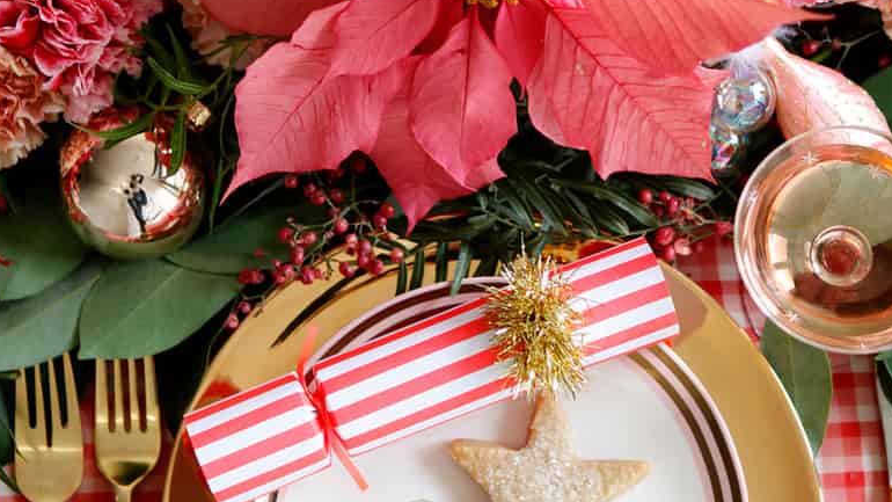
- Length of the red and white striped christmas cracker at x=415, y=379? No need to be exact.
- 23 centimetres.
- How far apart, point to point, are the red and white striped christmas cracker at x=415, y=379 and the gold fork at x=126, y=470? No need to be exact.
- 15 centimetres.
